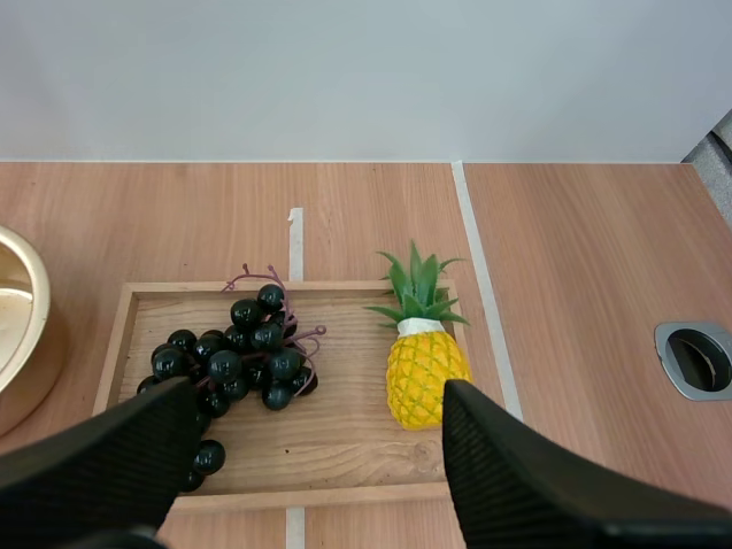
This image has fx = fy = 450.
Q1. I need the depth offset of the point at x=393, y=58 relative to the point at x=255, y=366, please. I need it in inches.
A1. 1.9 in

Q2. The point at x=647, y=206 is how far from the point at x=636, y=425, in inches?
A2. 9.1 in

Q3. Any idea how far the point at x=393, y=58 is from the point at x=360, y=310, in inches?
A3. 8.0 in

Q4. The point at x=360, y=310 vs the point at x=647, y=206: is the first one nearer the camera?
A4. yes

